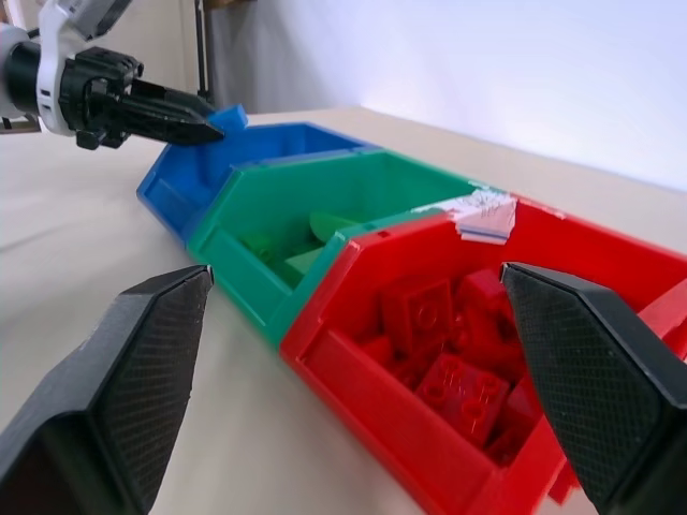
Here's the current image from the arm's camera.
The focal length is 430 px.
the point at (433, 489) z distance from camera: 5.6 in.
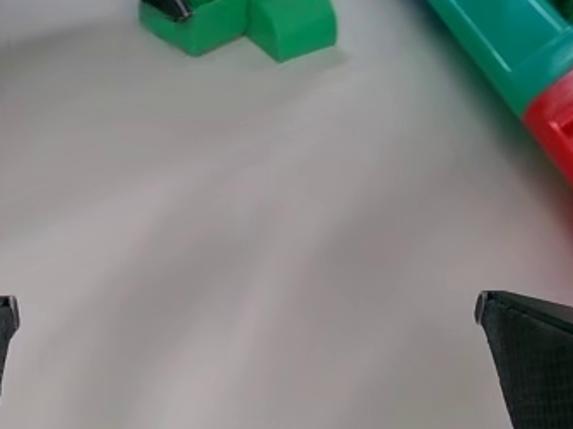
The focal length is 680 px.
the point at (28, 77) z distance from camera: 9.5 in.
